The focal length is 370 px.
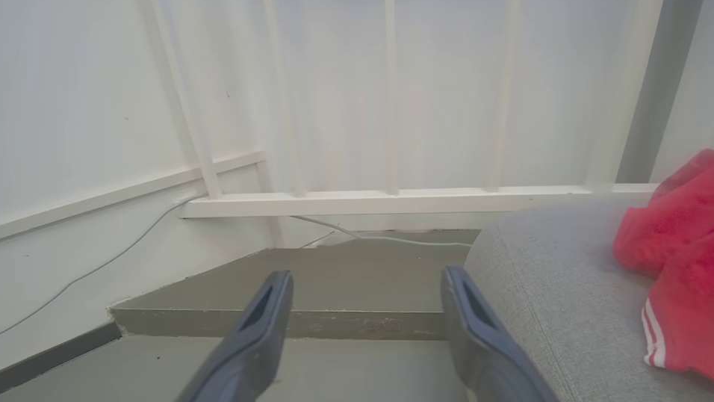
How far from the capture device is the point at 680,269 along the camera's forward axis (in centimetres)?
25.0

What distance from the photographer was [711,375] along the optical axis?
19.5 cm

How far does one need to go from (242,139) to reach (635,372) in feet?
2.707

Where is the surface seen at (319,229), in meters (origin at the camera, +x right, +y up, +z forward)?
(-0.107, -0.080, 1.023)

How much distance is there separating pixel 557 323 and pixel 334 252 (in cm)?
67.9

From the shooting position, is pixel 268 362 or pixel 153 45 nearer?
pixel 268 362

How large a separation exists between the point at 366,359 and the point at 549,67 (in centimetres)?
77.7

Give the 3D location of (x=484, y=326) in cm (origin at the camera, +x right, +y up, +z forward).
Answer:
(2.9, -2.9, 8.2)

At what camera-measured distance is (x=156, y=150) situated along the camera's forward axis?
758 mm

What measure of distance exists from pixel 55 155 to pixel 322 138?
578 millimetres

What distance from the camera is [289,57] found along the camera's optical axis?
0.905 meters

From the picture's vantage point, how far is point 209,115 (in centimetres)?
80.2

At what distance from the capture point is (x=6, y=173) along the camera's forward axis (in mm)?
613

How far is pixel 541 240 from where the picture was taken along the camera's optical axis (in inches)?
16.04

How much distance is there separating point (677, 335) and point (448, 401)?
1.469ft

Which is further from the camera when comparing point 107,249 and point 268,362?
point 107,249

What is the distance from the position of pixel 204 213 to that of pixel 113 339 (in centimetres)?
35.5

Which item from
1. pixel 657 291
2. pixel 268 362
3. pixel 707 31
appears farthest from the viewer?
pixel 707 31

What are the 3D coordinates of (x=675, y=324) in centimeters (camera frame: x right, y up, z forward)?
(21.4, -8.3, 23.3)

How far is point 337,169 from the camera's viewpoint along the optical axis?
3.404 feet

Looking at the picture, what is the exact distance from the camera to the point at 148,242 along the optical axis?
79.6cm

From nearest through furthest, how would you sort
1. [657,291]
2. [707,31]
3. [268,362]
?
[268,362]
[657,291]
[707,31]

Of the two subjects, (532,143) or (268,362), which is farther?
(532,143)
